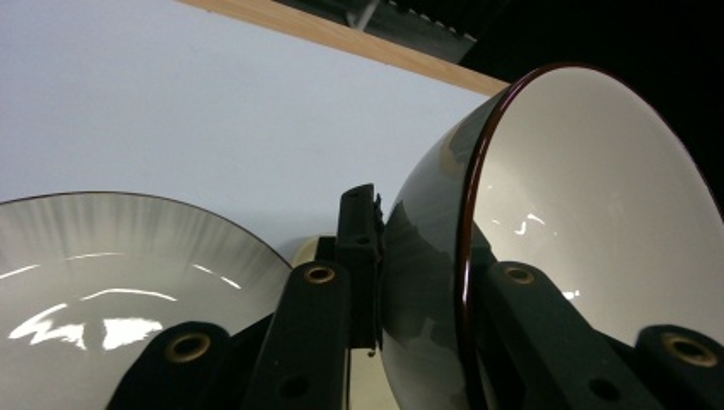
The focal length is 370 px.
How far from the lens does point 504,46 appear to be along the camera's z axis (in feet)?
4.521

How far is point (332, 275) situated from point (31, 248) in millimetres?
150

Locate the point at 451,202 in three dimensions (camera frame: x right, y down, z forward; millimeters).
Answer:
(20, -1, 81)

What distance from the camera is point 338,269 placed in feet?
0.245

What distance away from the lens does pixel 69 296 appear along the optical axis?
157mm

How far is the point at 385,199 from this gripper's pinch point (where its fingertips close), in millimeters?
189

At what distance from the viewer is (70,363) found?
14.8 cm

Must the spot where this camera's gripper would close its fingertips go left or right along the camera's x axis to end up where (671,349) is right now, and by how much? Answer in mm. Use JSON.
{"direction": "right", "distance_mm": 39}

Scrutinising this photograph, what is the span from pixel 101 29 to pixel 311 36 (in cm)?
22.5

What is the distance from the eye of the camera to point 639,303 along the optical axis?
0.543ft

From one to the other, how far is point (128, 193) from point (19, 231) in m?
0.040

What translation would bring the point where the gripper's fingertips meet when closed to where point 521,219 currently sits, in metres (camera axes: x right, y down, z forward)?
(0.067, -0.001, 0.063)

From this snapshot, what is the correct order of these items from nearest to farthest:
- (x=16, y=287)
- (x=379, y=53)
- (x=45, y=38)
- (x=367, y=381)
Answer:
(x=16, y=287) → (x=367, y=381) → (x=45, y=38) → (x=379, y=53)

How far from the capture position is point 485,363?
0.226 ft

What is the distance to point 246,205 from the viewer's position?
0.235 m

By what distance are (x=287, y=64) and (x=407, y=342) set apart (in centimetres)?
31.6

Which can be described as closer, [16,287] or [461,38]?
[16,287]

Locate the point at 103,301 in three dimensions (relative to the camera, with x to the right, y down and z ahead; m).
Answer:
(-0.115, 0.043, 0.163)

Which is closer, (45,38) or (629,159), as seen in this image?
(629,159)

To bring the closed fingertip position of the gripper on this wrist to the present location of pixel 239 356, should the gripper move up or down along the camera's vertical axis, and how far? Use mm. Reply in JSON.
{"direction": "down", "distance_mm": 18}

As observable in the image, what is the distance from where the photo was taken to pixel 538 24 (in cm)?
129.9

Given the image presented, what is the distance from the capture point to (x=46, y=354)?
0.146m

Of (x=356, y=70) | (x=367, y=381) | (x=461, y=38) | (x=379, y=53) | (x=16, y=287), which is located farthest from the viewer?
(x=461, y=38)

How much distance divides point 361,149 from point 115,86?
0.183m

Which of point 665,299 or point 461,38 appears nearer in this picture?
point 665,299

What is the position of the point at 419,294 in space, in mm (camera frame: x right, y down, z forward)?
(13, 20, 82)

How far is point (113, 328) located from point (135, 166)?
9.5cm
